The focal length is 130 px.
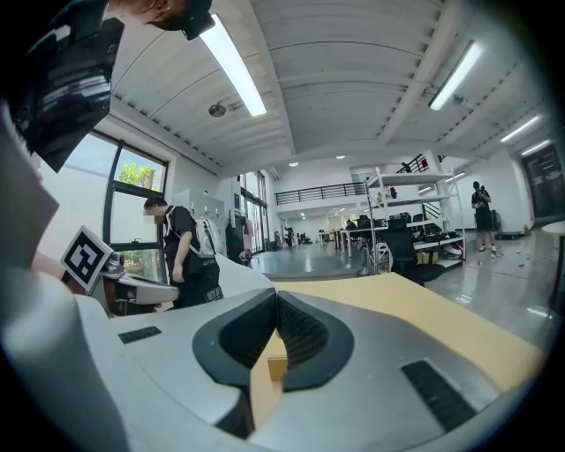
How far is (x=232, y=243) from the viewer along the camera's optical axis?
2.974 meters

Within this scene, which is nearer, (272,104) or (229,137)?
(272,104)

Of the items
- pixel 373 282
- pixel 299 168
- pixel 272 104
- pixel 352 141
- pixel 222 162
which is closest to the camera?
pixel 373 282

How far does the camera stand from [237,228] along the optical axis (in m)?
3.150

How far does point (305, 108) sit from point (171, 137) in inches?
84.36

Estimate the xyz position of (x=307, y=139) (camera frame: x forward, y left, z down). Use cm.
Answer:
(222.8, -52.2, -164.9)

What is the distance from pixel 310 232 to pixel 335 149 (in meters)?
3.235

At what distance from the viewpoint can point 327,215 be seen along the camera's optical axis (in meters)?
4.924

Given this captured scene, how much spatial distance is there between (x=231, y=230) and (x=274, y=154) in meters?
1.910

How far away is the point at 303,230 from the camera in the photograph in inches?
200.20

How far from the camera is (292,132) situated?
2047 mm

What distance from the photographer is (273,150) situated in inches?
98.35

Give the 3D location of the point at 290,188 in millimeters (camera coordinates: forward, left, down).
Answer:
(4800, -403, -1406)

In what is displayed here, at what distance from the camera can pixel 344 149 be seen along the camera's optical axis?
226.0 centimetres

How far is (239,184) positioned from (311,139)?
247.4cm

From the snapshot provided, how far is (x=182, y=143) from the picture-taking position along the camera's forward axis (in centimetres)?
180.3

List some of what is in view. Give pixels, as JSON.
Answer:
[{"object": "box", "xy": [276, 366]}]

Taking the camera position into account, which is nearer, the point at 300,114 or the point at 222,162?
the point at 300,114
